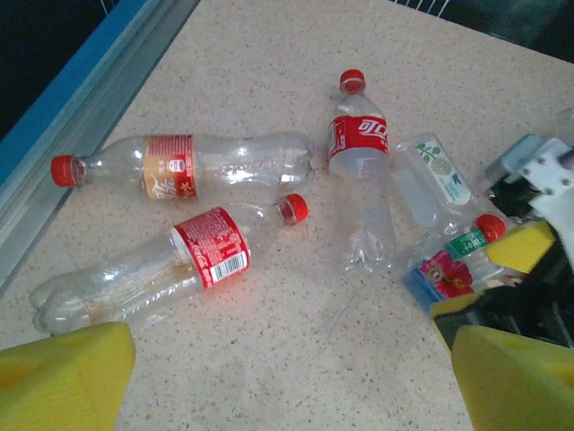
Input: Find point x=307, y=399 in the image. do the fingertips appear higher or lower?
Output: higher
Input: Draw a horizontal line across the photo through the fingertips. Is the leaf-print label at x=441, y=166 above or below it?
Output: above
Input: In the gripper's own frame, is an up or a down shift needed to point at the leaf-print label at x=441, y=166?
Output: down
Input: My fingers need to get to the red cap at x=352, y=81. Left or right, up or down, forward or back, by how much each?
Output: right by 6.9 centimetres; up by 2.6 centimetres; forward by 37.6 centimetres
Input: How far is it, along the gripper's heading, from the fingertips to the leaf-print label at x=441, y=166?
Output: 27.7 centimetres
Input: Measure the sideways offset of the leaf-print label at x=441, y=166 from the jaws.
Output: right by 15.3 centimetres
